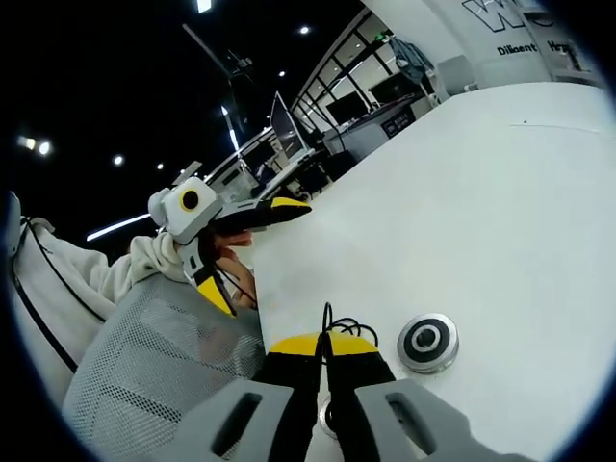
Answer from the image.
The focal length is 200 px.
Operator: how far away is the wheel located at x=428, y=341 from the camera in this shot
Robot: Somewhere near 10.1 centimetres.
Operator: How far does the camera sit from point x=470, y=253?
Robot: Somewhere near 14.4 centimetres.
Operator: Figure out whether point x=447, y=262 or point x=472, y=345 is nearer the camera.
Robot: It's point x=472, y=345.
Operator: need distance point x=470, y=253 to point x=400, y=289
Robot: Close to 7.3 centimetres.
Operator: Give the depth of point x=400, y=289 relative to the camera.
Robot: Depth: 17.1 centimetres.
